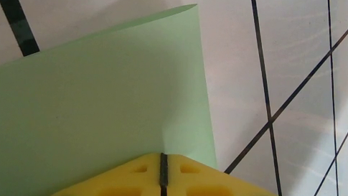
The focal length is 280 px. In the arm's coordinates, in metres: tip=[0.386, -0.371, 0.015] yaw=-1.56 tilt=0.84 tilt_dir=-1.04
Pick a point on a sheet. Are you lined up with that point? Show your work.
Sheet: pixel (76, 128)
Going straight down, the gripper lands at: (154, 163)
Offset right in the picture ~ -0.031 m
Offset up in the picture ~ 0.019 m
Picture right, in the arm's axes = (cos(yaw), sin(yaw)) = (cos(-1.56), sin(-1.56)) = (0.011, -1.000)
Picture up, in the arm's axes = (-sin(yaw), cos(yaw)) = (1.000, 0.011)
Move = offset right * picture right + offset up * picture up = -0.031 * (0.011, -1.000) + 0.019 * (1.000, 0.011) = (0.019, 0.031) m
Goal = tip + move = (0.386, -0.371) + (0.019, 0.031) = (0.405, -0.340) m
Distance to move = sqrt(0.019**2 + 0.031**2) = 0.036 m
Lined up (within 0.02 m)? 0.036 >= 0.02, so no
